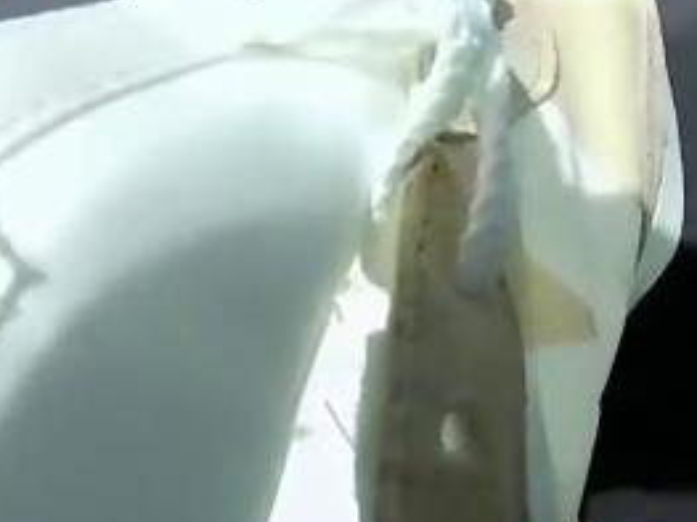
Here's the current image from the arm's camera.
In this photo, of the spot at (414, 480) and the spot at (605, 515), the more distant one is the spot at (605, 515).
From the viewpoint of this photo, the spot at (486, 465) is 6.4 cm away.
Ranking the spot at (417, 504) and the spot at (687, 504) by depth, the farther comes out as the spot at (687, 504).
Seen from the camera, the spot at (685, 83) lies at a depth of 12.9 cm.
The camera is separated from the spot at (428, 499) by 6.3 cm.
